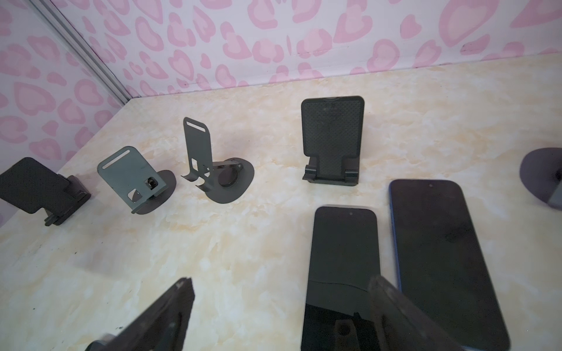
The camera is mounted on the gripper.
> how far is the narrower dark-screened phone located at (x=343, y=261) off the gripper centerline, left or right in cm?
6.9 to the right
> The narrower dark-screened phone located at (x=343, y=261): still ahead of the fingertips after they advance 5 cm in the direction they face?
Yes.
> In this image, how far are the gripper's fingertips from the blue-rimmed phone located at (x=440, y=252) in cm? Leave out the unit.
18.3
